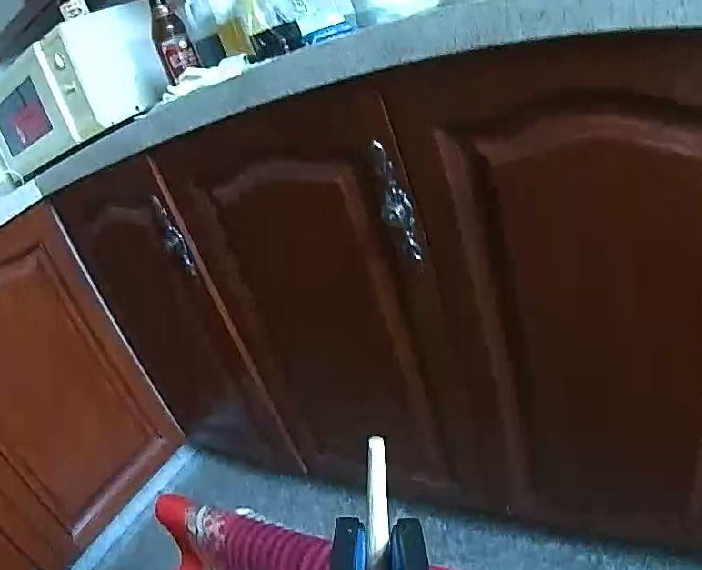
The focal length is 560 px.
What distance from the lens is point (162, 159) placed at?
0.783 m

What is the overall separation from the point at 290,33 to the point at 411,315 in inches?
19.20

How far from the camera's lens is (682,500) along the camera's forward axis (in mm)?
606

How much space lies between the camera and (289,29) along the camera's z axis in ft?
2.695

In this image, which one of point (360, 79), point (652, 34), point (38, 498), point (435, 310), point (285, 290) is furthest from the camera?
point (38, 498)

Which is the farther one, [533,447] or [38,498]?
[38,498]

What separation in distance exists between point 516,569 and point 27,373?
0.970 metres

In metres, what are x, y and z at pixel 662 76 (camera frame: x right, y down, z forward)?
(0.255, -0.188, 0.399)

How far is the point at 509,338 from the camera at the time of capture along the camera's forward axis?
637 millimetres

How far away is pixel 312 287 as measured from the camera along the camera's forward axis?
2.524ft

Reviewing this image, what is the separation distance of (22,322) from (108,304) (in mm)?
194

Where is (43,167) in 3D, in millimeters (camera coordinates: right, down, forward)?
(-770, -331, 1257)

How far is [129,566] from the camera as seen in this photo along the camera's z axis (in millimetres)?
1066

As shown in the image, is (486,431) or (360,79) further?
(486,431)

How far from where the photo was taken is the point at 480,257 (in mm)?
602

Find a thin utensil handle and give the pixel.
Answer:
(378, 531)

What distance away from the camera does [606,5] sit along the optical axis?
1.245 feet

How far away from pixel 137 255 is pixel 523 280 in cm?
66.6
